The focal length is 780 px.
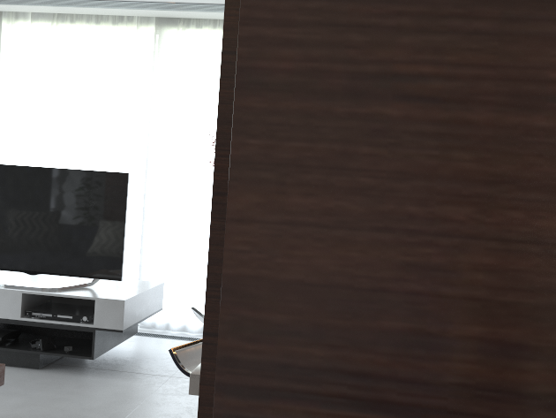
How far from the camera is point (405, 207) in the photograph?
1.58 feet

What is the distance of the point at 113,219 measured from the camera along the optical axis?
16.6 ft

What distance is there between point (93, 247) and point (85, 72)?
2.03m

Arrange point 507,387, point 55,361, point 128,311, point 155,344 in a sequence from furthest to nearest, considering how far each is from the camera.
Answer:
1. point 155,344
2. point 55,361
3. point 128,311
4. point 507,387

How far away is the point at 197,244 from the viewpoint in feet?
20.9

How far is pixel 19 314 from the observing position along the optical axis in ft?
16.2

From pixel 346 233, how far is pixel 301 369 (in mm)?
90

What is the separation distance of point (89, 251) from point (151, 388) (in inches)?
38.8

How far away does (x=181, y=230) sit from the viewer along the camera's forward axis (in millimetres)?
6406

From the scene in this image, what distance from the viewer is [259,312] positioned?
496mm

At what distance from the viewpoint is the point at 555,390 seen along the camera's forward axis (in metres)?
0.47

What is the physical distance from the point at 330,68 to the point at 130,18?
620 cm

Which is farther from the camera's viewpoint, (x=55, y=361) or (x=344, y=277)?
(x=55, y=361)

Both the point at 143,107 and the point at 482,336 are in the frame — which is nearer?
the point at 482,336

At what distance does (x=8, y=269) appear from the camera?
517cm

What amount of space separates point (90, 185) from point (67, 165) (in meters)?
1.51

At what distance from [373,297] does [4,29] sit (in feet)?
21.8

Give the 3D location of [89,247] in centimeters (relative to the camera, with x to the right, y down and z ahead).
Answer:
(-123, 25, 509)

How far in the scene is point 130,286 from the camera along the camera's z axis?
5405mm

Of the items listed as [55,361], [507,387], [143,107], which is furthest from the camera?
[143,107]

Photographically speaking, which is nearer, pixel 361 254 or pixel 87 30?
pixel 361 254

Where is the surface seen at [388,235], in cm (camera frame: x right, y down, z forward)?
(7, 2, 48)

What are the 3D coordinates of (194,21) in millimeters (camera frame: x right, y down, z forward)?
(-680, -1526, 6294)
